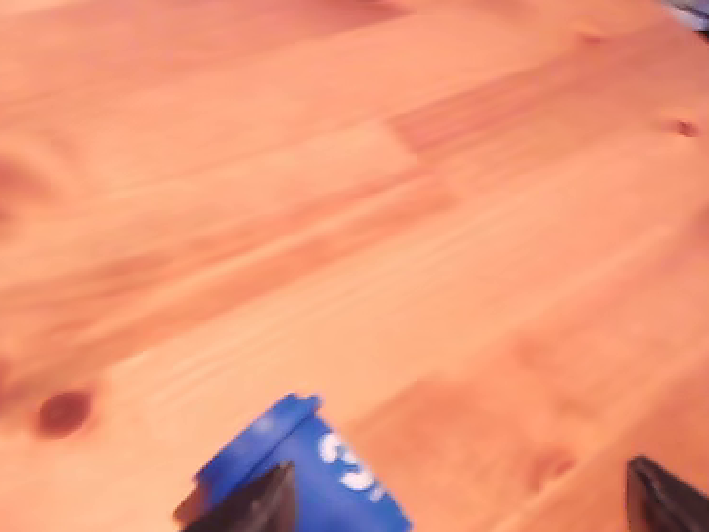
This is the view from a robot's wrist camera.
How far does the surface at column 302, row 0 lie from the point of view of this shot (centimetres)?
36.2
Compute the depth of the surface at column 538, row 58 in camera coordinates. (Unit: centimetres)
37.8
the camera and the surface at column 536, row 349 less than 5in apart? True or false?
false
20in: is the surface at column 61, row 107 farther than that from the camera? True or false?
false
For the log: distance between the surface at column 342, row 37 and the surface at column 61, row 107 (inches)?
4.6
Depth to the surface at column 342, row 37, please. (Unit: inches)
13.8
